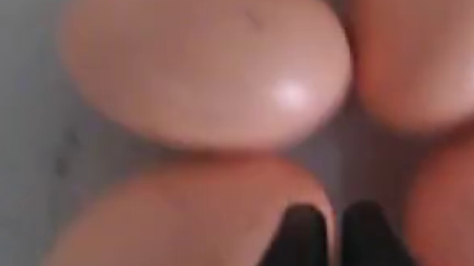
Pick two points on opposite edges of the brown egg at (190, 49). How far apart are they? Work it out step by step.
True size ≈ 5.5 cm
Opposite edges: (62, 49), (348, 49)
Size in the image = 348 − 62 = 286 px
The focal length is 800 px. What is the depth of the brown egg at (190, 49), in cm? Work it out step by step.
Distance = focal length × true size / size in the image = 800 × 5.5 / 286 = 15.4 cm
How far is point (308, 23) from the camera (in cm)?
15.8
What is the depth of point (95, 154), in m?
0.181
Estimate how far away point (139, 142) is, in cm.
18.5
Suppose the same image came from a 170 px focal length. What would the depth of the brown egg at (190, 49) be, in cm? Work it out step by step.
Distance = focal length × true size / size in the image = 170 × 5.5 / 286 = 3.3 cm
